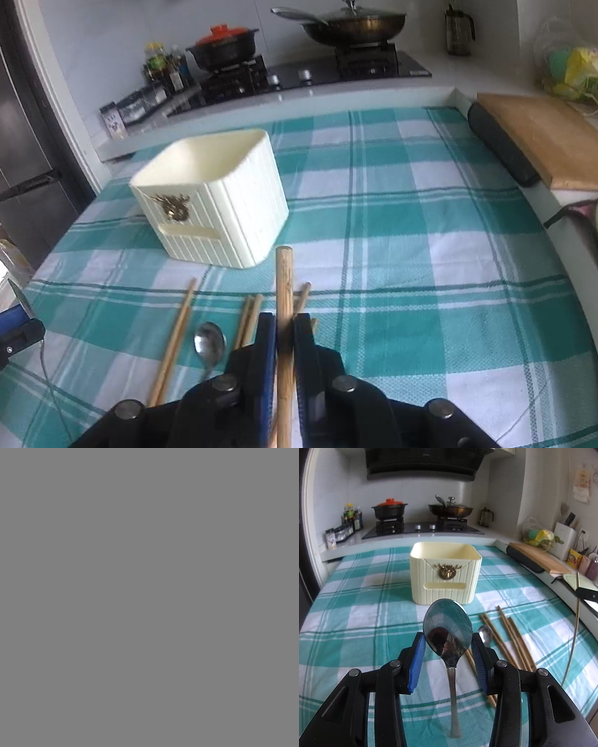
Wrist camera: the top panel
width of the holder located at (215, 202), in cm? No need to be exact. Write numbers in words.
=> Eighteen centimetres.
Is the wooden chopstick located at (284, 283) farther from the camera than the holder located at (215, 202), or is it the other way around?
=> The holder.
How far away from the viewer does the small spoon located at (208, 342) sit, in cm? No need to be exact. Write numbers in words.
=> Twenty-nine centimetres.
